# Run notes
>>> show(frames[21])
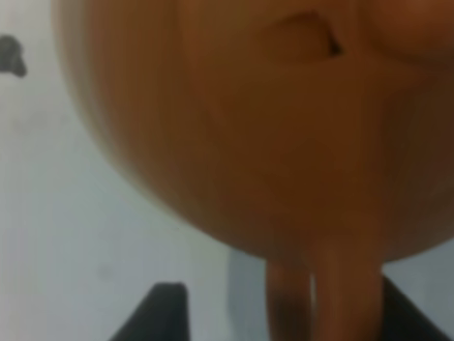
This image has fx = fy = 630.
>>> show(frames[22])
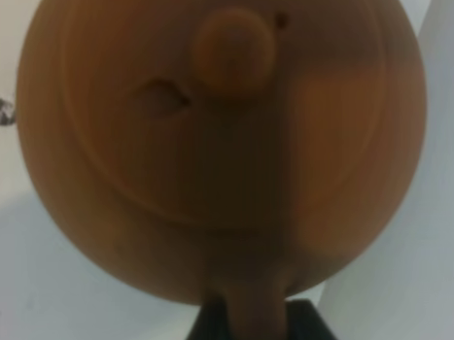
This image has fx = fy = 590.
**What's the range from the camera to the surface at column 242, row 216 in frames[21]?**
Approx. 9.5 cm.

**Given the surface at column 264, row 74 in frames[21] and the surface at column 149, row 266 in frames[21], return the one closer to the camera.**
The surface at column 264, row 74 in frames[21].

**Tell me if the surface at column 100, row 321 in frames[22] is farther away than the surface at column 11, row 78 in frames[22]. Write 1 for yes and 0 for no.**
1

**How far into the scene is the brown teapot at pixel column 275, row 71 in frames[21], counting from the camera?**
Approx. 8.3 cm.

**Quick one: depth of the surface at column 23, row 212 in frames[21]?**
Approx. 15.4 cm.

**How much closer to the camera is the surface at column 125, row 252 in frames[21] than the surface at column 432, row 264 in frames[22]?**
19.5 cm.

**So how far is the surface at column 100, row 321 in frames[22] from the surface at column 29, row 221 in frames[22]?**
Approx. 6.1 cm.

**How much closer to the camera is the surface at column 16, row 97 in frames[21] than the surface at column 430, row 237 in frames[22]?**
20.0 cm.

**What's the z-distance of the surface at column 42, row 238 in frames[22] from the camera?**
Approx. 22.1 cm.

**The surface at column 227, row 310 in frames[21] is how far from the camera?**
Approx. 16.4 cm.

